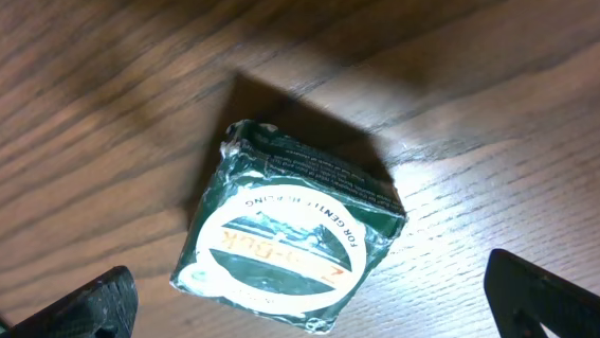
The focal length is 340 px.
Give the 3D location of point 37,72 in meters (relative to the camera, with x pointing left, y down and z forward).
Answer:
(0.090, -0.033, 0.117)

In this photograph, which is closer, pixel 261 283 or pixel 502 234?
pixel 261 283

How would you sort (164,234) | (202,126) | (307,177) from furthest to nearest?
(164,234) → (202,126) → (307,177)

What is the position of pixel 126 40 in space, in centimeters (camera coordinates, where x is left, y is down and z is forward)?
(5.7, -4.2, 11.1)

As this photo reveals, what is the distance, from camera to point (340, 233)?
0.108 meters

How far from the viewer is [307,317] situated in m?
0.124

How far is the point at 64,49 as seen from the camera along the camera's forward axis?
11.3 centimetres

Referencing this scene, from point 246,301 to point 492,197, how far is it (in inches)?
3.93

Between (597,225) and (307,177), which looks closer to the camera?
(307,177)

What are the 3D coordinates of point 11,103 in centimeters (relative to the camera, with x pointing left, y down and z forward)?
(10.4, -2.4, 12.2)

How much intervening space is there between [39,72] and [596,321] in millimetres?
164

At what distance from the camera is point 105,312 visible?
0.260ft

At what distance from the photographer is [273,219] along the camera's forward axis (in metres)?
0.106

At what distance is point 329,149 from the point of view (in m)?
0.125

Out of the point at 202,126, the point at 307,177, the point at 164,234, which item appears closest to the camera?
the point at 307,177

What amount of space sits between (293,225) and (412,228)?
0.057 meters

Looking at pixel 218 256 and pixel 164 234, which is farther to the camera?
pixel 164 234

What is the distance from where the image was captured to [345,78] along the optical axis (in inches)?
4.46

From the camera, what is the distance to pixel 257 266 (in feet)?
0.375

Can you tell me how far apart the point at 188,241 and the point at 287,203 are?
3.8cm

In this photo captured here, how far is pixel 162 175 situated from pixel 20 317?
0.120 meters

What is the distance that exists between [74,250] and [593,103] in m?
0.210

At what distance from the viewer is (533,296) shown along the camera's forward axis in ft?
0.243
